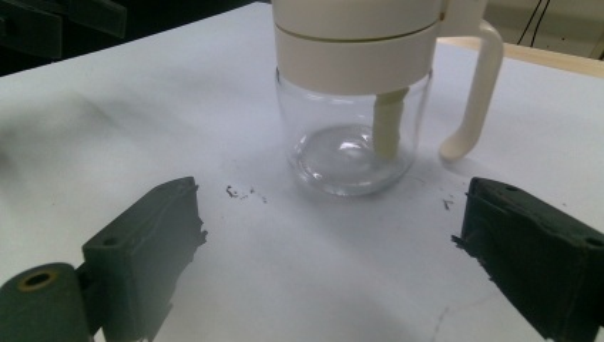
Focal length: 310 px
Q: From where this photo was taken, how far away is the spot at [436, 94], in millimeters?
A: 268
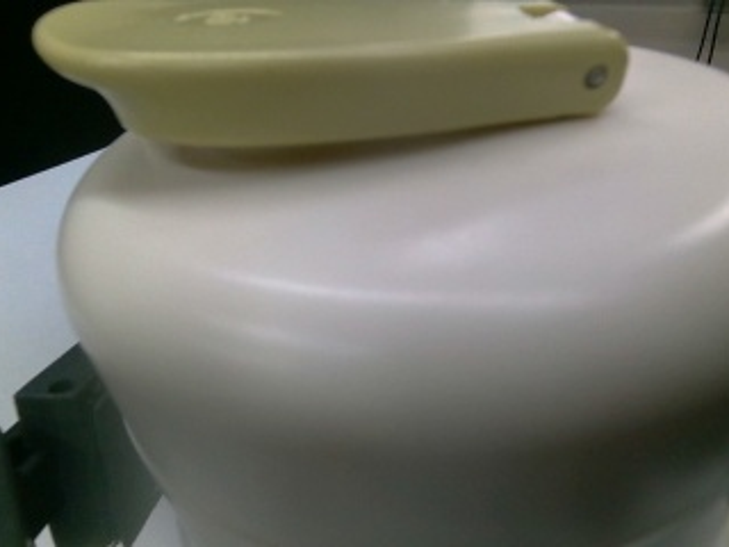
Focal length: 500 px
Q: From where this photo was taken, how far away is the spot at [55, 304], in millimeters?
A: 237
